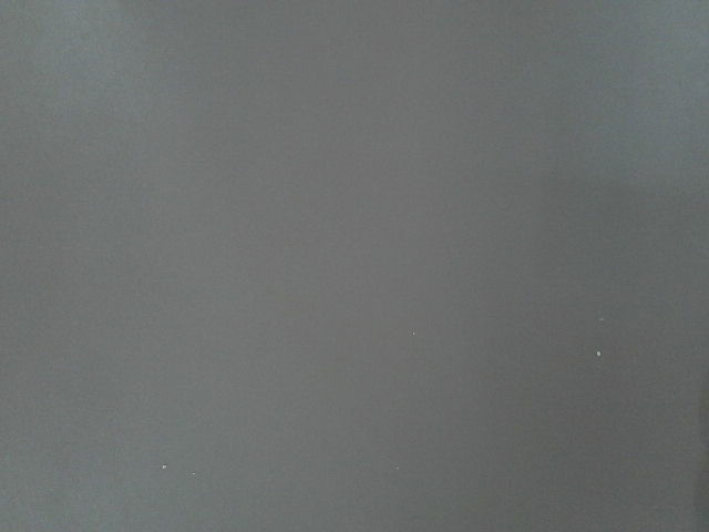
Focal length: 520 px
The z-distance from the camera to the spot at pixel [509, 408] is 38.1cm.
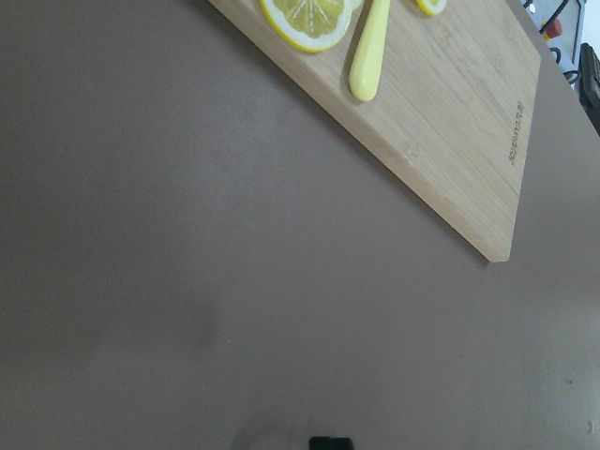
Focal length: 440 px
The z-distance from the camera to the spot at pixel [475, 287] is 35.7cm.
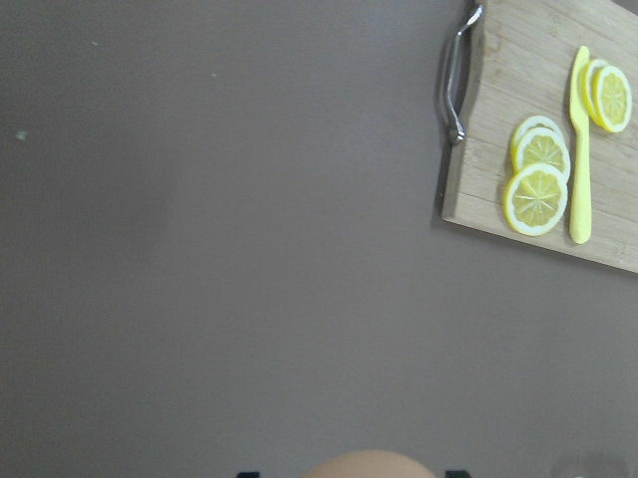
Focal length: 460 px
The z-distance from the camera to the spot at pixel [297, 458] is 30.8cm.
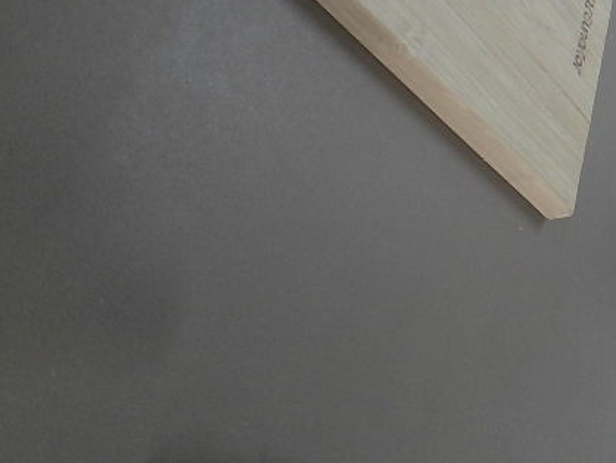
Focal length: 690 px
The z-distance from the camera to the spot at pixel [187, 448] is 22.6cm.
